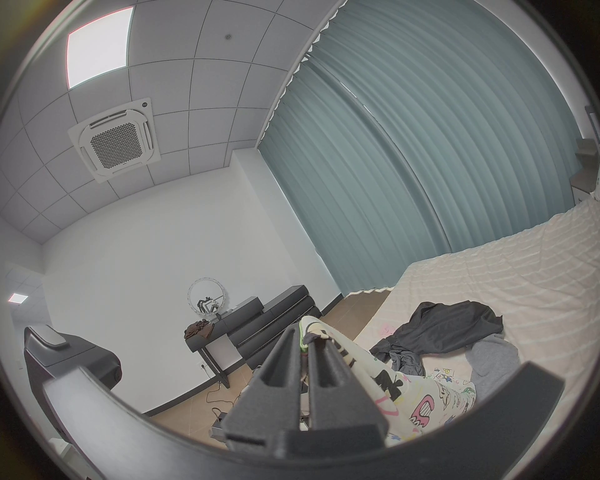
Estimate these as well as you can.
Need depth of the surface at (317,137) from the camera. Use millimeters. roughly 1687 mm
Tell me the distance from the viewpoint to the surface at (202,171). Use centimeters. roughly 236.2 cm
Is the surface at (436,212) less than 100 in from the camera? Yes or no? yes
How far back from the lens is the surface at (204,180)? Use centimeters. roughly 236.3 cm
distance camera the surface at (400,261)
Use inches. roughly 61.8 in
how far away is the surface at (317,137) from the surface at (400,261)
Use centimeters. roughly 167.4 cm
